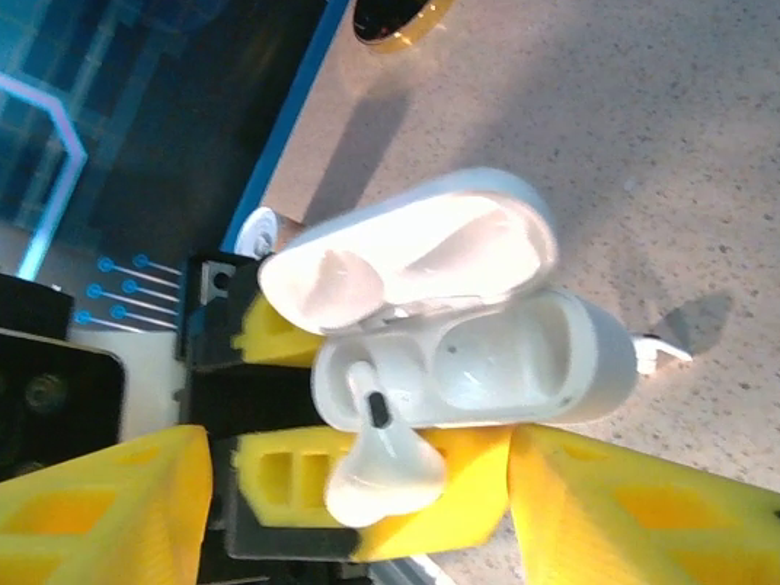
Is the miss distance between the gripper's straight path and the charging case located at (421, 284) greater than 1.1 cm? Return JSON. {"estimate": true}
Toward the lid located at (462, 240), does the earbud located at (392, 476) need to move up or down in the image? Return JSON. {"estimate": "up"}
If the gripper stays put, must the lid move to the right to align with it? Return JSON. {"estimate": false}
